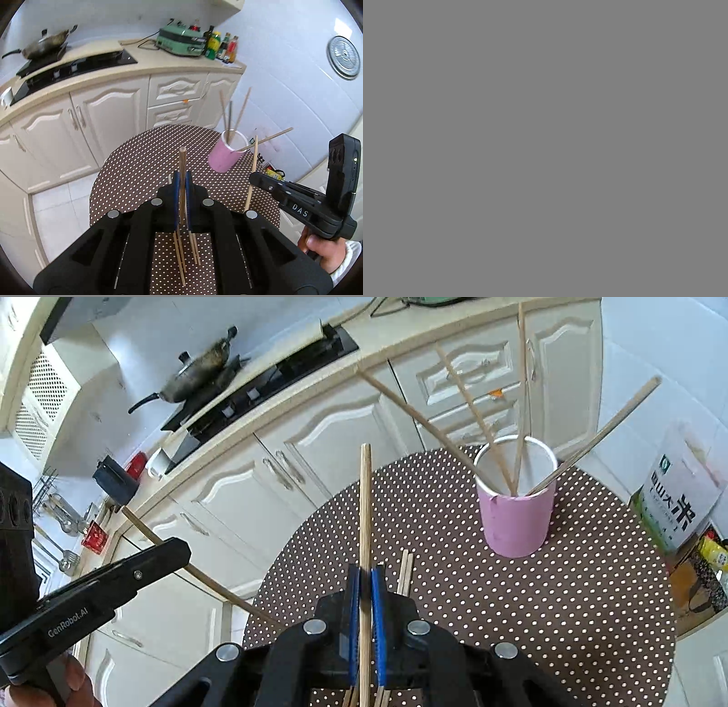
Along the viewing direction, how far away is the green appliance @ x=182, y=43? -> Approximately 0.699 m.
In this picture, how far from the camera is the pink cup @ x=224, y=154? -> Approximately 0.340 m.
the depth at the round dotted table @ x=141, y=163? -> Approximately 0.362 m.
